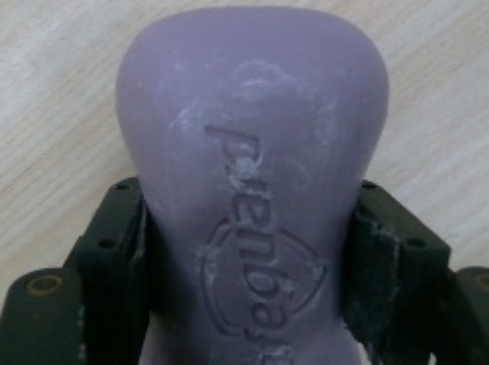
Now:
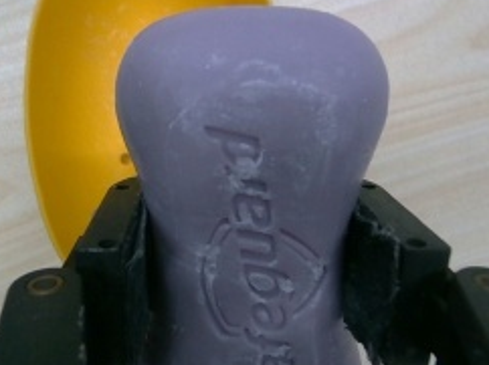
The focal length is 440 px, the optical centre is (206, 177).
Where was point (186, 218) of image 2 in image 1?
moved
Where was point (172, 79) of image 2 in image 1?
moved
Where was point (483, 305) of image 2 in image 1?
on the gripper
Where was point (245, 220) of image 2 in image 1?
moved
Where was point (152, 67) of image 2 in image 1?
moved
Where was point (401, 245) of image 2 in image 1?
on the gripper
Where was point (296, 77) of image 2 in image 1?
moved
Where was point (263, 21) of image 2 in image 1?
moved
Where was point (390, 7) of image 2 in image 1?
out of view
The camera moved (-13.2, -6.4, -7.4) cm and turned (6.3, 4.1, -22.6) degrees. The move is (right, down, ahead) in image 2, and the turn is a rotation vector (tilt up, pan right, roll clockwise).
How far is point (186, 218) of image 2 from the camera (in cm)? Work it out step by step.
Same point in image 1: it moved, so can't triangulate
Depth by eye ≈ 7.3 cm
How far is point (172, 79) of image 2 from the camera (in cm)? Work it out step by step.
Same point in image 1: it moved, so can't triangulate
Depth by eye ≈ 6.9 cm
